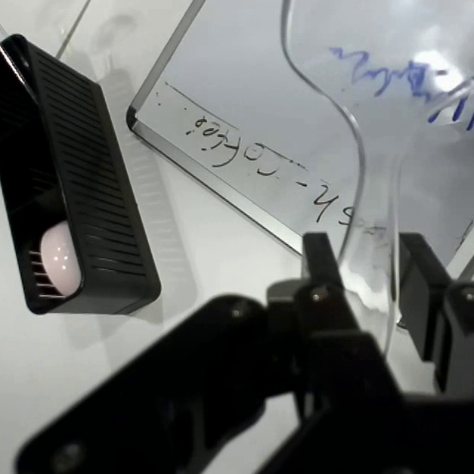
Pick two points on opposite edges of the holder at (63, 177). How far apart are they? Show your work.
Actual size: about 11.2 cm
Edge pixels: (1, 189), (123, 162)
Apparent size = sqrt((123 - 1)^2 + (189 - 162)^2) = 125 px
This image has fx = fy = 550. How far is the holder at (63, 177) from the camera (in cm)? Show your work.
Distance = focal length * actual size / apparent size = 550 * 11.2 / 125 = 49.3 cm
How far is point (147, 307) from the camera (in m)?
0.509
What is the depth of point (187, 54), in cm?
54.4
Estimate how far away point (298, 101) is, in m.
0.478
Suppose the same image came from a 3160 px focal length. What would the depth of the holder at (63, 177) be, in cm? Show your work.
Distance = focal length * actual size / apparent size = 3160 * 11.2 / 125 = 283.1 cm
